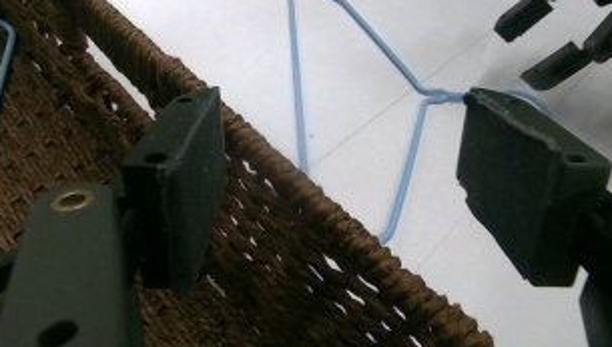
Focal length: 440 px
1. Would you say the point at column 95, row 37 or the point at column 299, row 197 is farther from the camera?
The point at column 95, row 37 is the farther one.
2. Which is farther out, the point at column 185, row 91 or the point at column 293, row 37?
I think the point at column 293, row 37.
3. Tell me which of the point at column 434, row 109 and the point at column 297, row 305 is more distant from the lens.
That would be the point at column 434, row 109.
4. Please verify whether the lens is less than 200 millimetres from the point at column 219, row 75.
No.
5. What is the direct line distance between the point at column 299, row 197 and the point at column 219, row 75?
Estimated: 213 millimetres.
